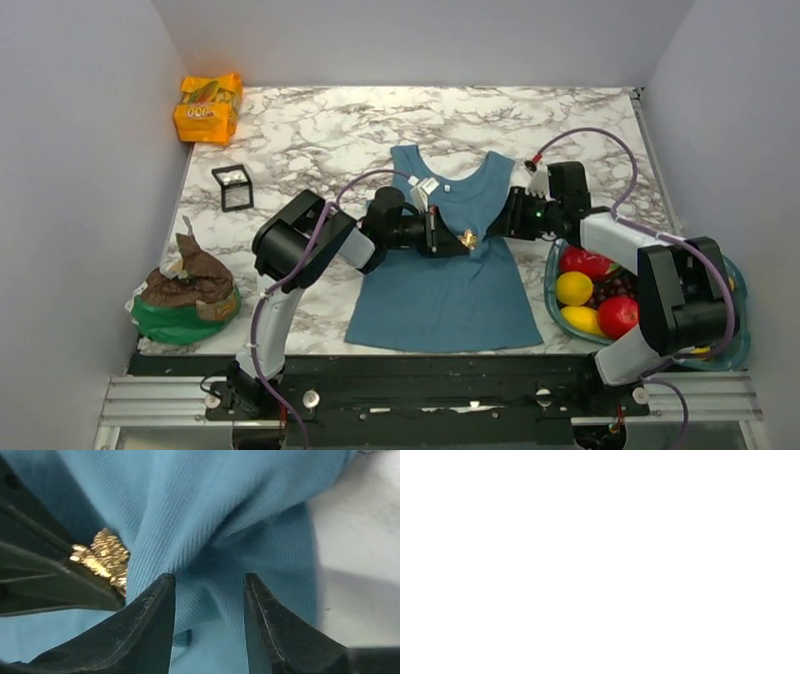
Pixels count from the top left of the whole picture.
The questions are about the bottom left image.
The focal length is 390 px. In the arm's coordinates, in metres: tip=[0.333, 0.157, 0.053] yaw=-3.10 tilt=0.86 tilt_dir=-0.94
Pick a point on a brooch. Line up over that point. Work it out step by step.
Brooch: at (103, 559)
Going straight down, the gripper lands at: (236, 568)
Gap right in the image ≈ -0.062 m
Gap up in the image ≈ 0.000 m
Image right, in the arm's axes = (cos(yaw), sin(yaw)) = (cos(-3.10), sin(-3.10)) = (-0.999, -0.042)
Image up, in the arm's axes = (-sin(yaw), cos(yaw)) = (0.042, -0.999)
Move = gap right × image right + gap up × image up = -0.062 × (-0.999, -0.042) + 0.000 × (0.042, -0.999) = (0.062, 0.003) m
Target = tip + move = (0.333, 0.157) + (0.062, 0.003) = (0.395, 0.160) m
Distance to move = √(0.062² + 0.003²) = 0.062 m
Lined up to begin with (within 0.02 m)? 0.062 ≥ 0.02, so no
